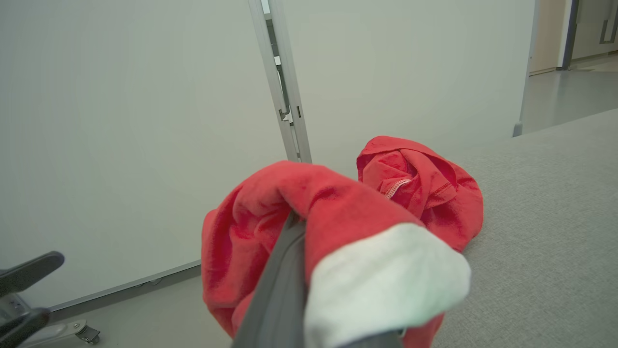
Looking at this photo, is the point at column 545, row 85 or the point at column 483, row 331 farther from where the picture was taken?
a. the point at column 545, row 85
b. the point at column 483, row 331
a
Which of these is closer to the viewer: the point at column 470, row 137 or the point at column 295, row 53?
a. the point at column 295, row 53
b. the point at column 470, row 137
a
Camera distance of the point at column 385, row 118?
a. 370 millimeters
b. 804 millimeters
b
